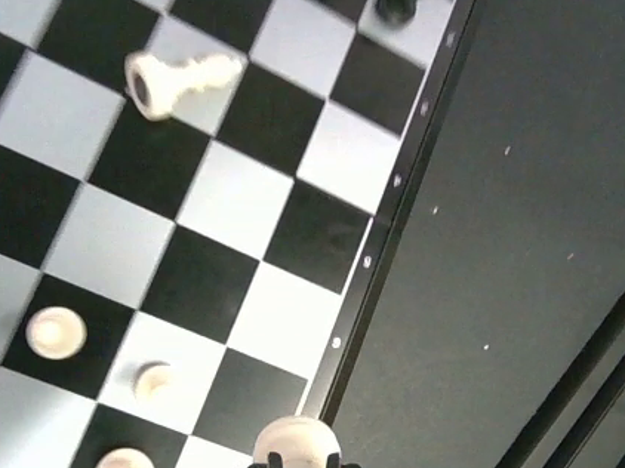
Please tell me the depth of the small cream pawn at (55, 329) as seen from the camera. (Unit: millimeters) 175 millimeters
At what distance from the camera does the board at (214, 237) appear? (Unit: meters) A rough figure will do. 0.20 meters
